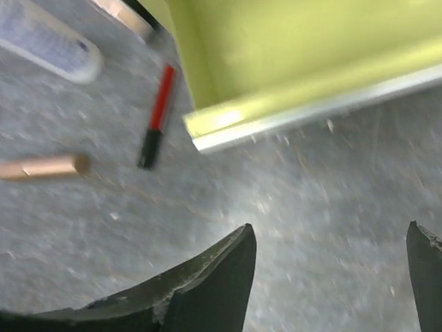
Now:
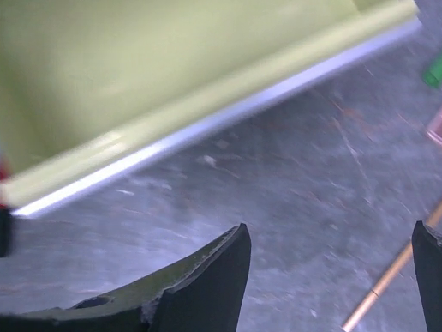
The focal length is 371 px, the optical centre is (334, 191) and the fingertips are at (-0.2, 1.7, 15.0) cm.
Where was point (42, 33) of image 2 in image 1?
out of view
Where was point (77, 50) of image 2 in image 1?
[250, 8]
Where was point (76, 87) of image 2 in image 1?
[242, 41]
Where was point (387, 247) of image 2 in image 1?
out of view
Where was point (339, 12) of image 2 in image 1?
out of view
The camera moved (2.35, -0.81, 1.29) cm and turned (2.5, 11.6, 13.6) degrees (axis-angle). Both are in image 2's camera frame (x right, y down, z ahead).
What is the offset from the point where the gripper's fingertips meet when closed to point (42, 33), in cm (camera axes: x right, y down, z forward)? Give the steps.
Same point in image 1: out of view, so can't triangulate
Estimated depth ~ 23.9 cm
Right of the camera ~ -19.0 cm
Down from the camera ~ -10.3 cm
From the fingertips = (right, down, depth) - fingertips = (-19.0, -10.3, 23.9) - (-0.2, 1.7, 15.0) = (-18.8, -12.0, 8.9) cm
Is that point where the fingertips would close? no
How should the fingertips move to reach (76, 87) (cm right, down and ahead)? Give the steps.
Same point in image 1: (242, 41)
Lens distortion: small
With the camera's turn undone = (242, 41) rotated by (-2.5, -11.6, -13.6) degrees = (125, 84)
Disparity in x = 125 - 76 = 49 px
Pixels from centre = 125 - 334 = -209 px
Depth = (focal length * move right - pixels from centre * move ahead) / disparity = (371 * 2.35 - (-209) * 1.29) / 49 = (871.85 - (-269.61)) / 49 = 1141.46 / 49 = 23.3 cm
Right of the camera ~ -16.4 cm
Down from the camera ~ -6.6 cm
From the fingertips = (right, down, depth) - fingertips = (-16.4, -6.6, 23.3) - (-0.2, 1.7, 15.0) = (-16.2, -8.3, 8.3) cm
Is that point where the fingertips would close? no
